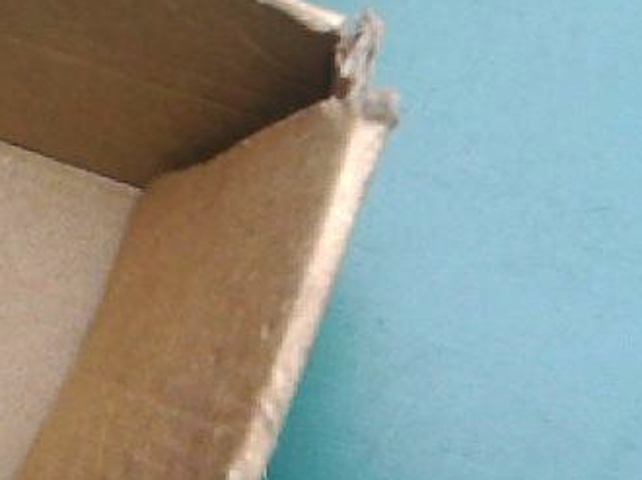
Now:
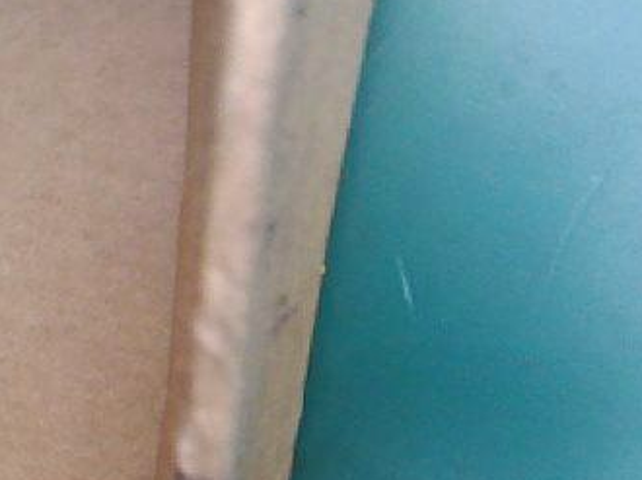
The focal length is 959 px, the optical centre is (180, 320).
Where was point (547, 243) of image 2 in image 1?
[372, 428]
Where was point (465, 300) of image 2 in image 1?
[309, 467]
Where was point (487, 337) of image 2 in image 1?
out of view
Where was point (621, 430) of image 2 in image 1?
out of view
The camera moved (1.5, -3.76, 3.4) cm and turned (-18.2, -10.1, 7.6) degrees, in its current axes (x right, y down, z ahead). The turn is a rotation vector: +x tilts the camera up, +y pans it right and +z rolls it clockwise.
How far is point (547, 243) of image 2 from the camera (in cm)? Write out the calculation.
Same point in image 1: (372, 428)
Lens distortion: small
Without the rotation = (372, 428) rotated by (18.2, 10.1, -7.6) degrees = (556, 77)
Shift in y = 77 - 243 = -166 px
Pixels from centre = 77 - 320 = -243 px
Depth = (focal length · move down - pixels from centre · move ahead) / shift = (959 · (-3.76) - (-243) · 3.4) / (-166) = (-3605.84 - (-826.2)) / (-166) = -2779.64 / (-166) = 16.7 cm
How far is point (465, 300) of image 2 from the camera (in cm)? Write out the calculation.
Same point in image 1: (309, 467)
Lens distortion: small
Without the rotation = (309, 467) rotated by (18.2, 10.1, -7.6) degrees = (488, 128)
Shift in y = 128 - 300 = -172 px
Pixels from centre = 128 - 320 = -192 px
Depth = (focal length · move down - pixels from centre · move ahead) / shift = (959 · (-3.76) - (-192) · 3.4) / (-172) = (-3605.84 - (-652.8)) / (-172) = -2953.04 / (-172) = 17.2 cm
